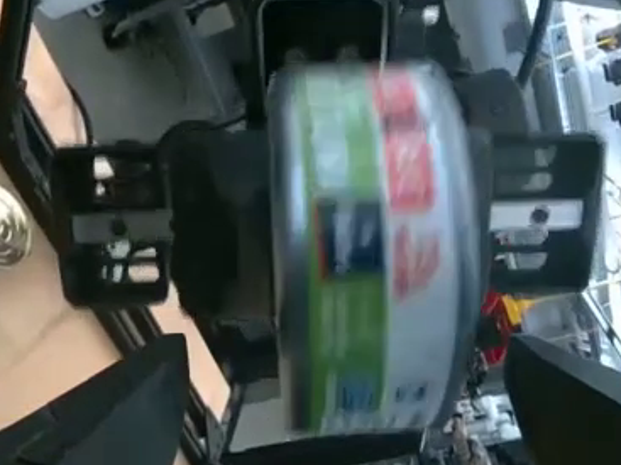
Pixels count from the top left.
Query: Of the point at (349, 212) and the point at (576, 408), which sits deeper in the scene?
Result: point at (349, 212)
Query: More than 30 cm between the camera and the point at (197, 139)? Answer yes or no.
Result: No
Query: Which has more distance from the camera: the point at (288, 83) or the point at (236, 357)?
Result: point at (236, 357)
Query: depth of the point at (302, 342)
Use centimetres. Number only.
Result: 10.7
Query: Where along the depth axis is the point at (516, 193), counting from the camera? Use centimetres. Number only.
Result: 19.4
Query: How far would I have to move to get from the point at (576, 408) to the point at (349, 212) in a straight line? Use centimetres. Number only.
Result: 4.9
